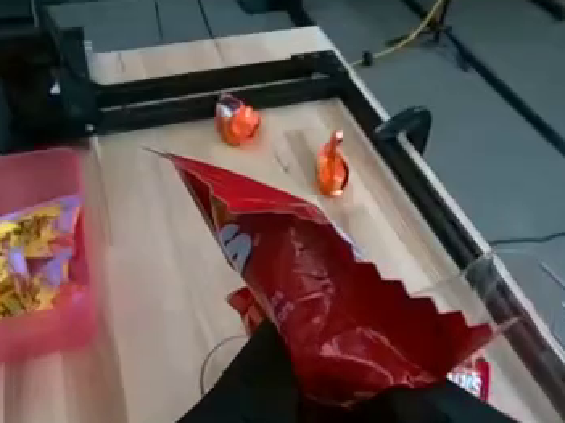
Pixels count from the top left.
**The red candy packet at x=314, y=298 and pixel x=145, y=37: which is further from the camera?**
Pixel x=145, y=37

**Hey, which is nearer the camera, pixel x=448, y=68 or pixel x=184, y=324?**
Pixel x=184, y=324

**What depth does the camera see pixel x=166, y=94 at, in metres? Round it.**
0.66 m

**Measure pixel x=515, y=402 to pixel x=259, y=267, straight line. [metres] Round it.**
0.38 m

